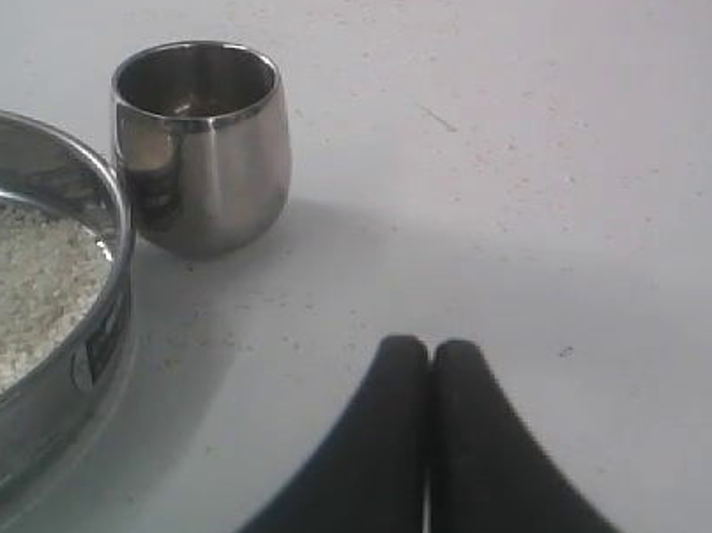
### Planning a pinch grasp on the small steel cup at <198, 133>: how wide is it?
0.075 m.

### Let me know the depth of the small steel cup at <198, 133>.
0.354 m.

